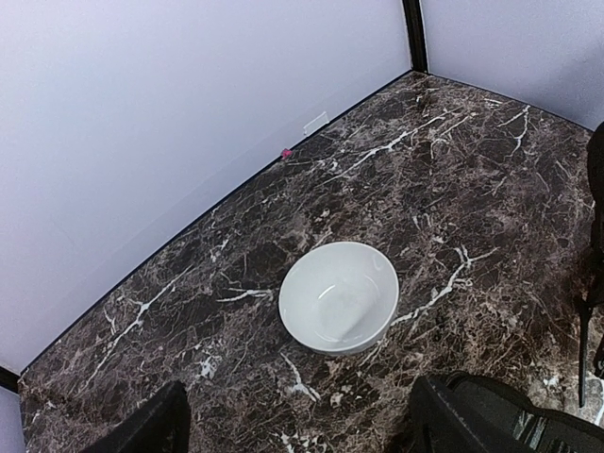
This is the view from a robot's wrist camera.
Query: Need depth of point (325, 326) from the camera.
Result: 33.3 cm.
Query: Need depth of point (363, 241) from the camera.
Result: 41.2 cm.
Query: Need depth of point (89, 243) from the camera.
Result: 46.0 cm.
Query: Need depth of point (402, 317) from the camera.
Result: 32.9 cm.
Query: Need depth of point (31, 275) from the camera.
Result: 41.2 cm.
Query: Need depth of point (277, 318) from the camera.
Result: 37.7 cm.
Query: If you measured straight from point (402, 317) to point (400, 422) with a ruler, what would you get?
Result: 11.4 cm.
Query: Quick one: depth of point (400, 422)?
Result: 25.7 cm.
